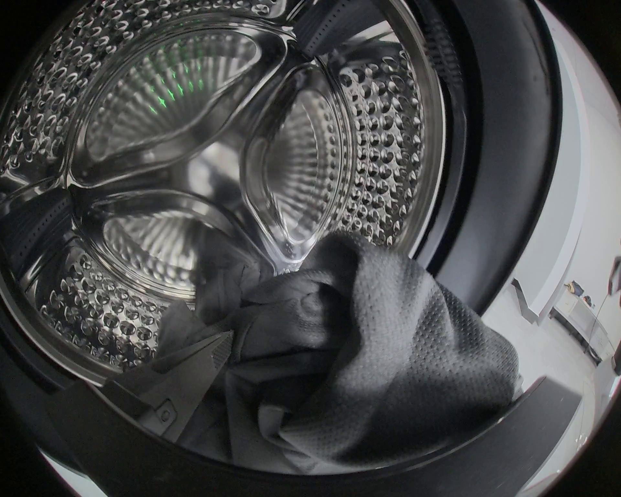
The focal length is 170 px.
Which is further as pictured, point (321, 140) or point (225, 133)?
point (321, 140)

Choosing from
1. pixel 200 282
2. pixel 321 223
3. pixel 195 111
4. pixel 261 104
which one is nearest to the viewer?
pixel 195 111

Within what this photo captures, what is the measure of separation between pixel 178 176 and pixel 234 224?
0.11 metres

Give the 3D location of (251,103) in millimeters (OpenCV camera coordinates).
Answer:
(-78, -192, 173)

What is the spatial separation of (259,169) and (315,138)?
0.18 metres

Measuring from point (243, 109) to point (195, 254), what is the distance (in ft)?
0.84

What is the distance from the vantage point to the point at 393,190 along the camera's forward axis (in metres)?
0.23

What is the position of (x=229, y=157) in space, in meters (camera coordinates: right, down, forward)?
(-0.108, -0.120, 0.195)

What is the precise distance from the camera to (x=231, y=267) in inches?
11.84

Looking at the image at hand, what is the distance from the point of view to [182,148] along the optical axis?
0.16 metres

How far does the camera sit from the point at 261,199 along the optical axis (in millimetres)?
250

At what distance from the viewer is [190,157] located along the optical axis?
0.17 meters

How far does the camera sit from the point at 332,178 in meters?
0.34

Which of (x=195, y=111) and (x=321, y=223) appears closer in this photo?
(x=195, y=111)

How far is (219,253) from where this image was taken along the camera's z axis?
0.30 m

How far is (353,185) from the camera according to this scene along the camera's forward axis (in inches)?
12.26

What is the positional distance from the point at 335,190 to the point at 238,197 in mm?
203
